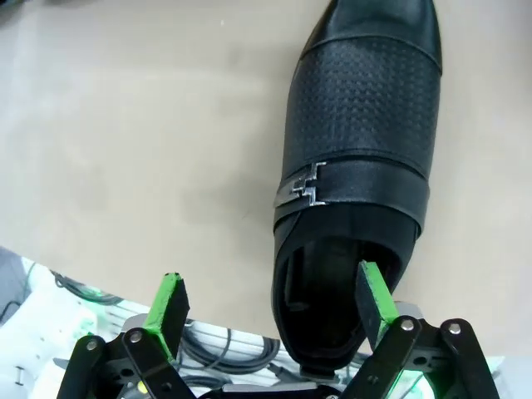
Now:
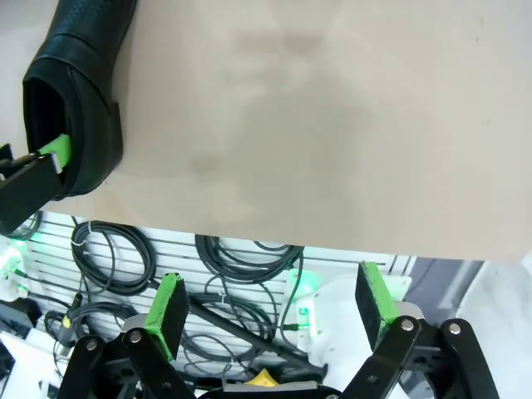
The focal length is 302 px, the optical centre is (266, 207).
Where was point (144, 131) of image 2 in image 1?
hidden
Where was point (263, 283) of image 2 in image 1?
hidden
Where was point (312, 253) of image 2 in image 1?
hidden
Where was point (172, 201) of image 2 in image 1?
hidden
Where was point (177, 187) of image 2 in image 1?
hidden
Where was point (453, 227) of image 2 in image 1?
out of view
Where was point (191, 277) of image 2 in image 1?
hidden
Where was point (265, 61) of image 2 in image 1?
[518, 205]
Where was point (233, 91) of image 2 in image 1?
[487, 231]
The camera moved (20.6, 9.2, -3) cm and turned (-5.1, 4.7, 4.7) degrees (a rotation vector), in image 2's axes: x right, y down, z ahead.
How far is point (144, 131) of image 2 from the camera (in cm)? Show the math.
Match in image 1: hidden, so can't triangulate
Depth by eye ~ 27.9 cm
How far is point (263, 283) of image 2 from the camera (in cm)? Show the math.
Match in image 1: hidden, so can't triangulate
Depth by eye ~ 55.0 cm
